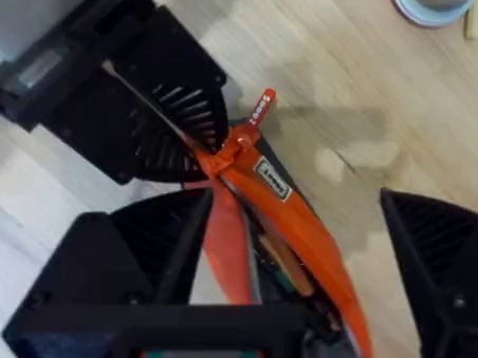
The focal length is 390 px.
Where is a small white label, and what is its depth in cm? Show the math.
Pixel: (264, 169)
Opposite edges: (258, 162), (289, 197)
Apparent size = √((289 − 258)² + (197 − 162)²) = 47 px
Actual size ≈ 3.3 cm
Distance from the camera = focal length × actual size / apparent size = 390 × 3.3 / 47 = 27.4 cm
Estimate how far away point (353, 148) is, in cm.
35.3
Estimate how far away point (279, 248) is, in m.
0.289
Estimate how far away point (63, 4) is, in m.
0.162
